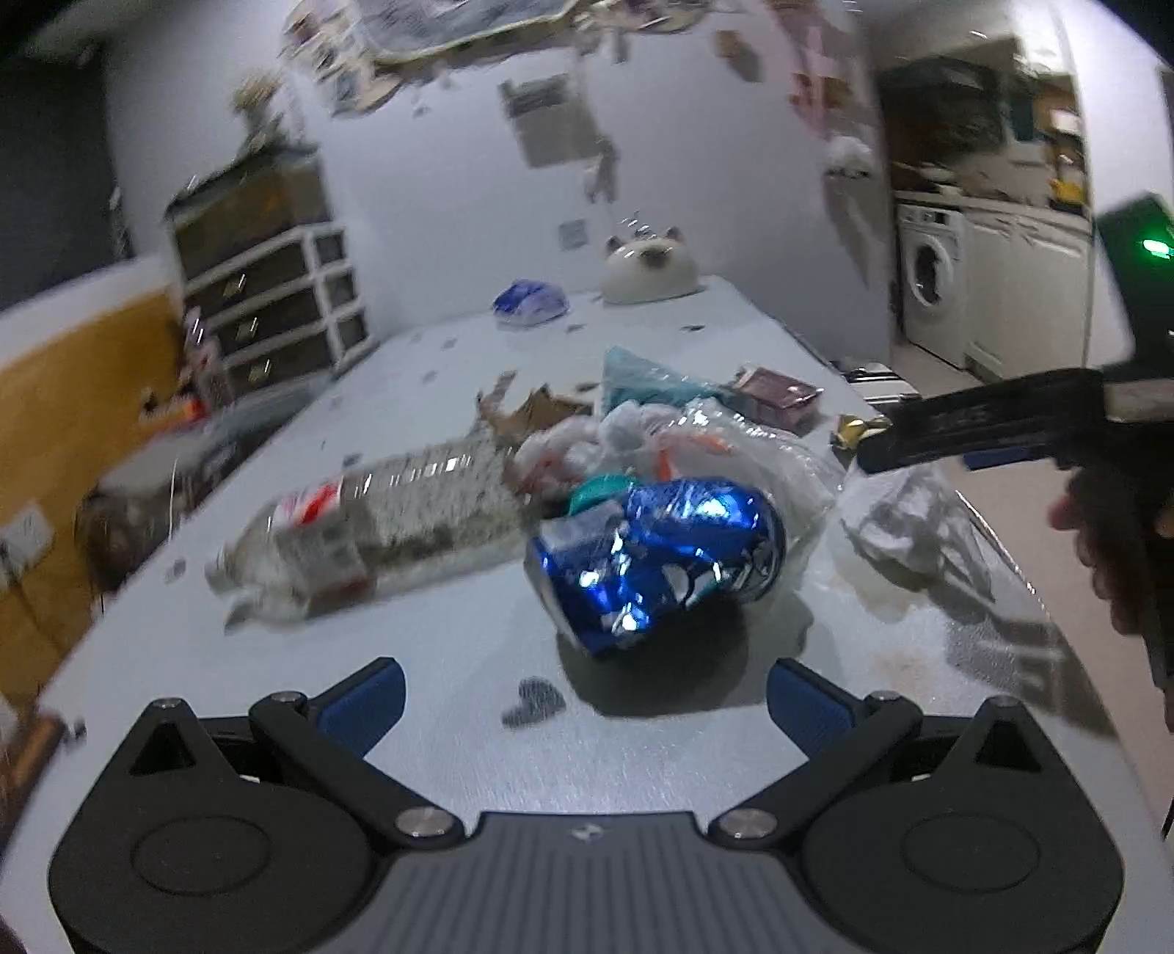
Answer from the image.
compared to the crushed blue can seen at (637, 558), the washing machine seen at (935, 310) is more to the right in this shot.
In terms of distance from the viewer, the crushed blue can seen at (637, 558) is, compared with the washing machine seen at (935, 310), closer.
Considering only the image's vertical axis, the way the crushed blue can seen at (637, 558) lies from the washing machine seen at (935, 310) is down.
